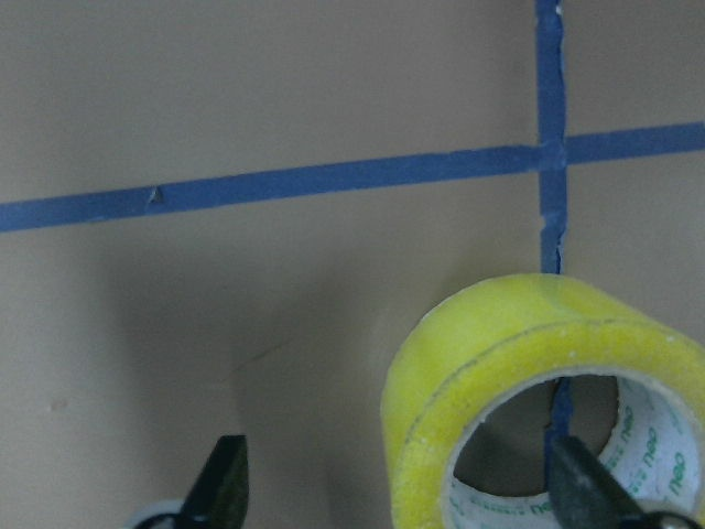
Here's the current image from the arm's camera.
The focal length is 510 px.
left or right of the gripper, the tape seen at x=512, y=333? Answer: right
